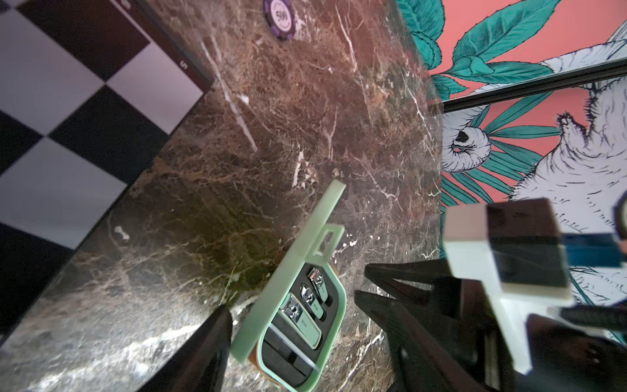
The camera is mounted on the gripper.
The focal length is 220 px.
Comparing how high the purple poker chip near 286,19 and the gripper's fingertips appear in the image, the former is higher.
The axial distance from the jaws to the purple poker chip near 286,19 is 21 cm.
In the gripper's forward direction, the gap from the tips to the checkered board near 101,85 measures 5 cm.
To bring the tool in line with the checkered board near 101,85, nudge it left.
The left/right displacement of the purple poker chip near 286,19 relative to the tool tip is 2 cm to the left.
